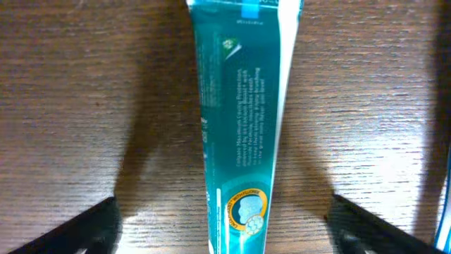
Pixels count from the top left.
1. How far are the gripper fingertips from the teal toothpaste tube, in inches? Roughly is fine. Don't use digits.
Three inches.
